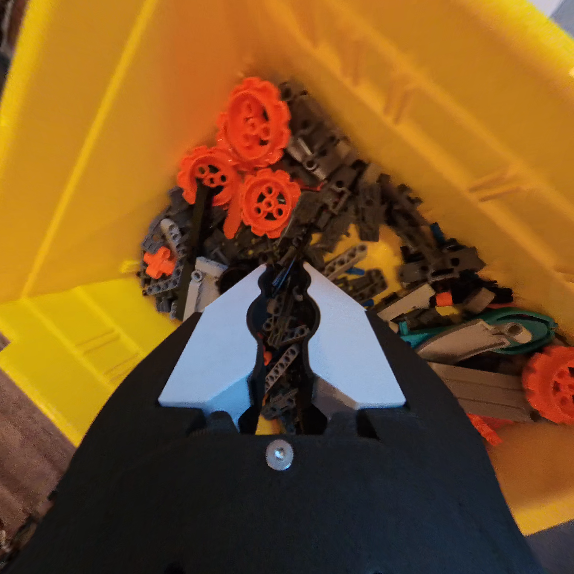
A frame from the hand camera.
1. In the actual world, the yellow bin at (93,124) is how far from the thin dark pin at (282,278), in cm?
Best guess: 11.4 centimeters.
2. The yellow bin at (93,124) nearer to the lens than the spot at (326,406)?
No.
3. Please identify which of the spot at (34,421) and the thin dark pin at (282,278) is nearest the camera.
The thin dark pin at (282,278) is closest.
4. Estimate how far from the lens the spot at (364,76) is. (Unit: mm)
Somewhere near 92 millimeters.
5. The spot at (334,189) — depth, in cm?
Its depth is about 14.0 centimeters.
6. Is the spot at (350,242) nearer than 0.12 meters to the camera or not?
No.
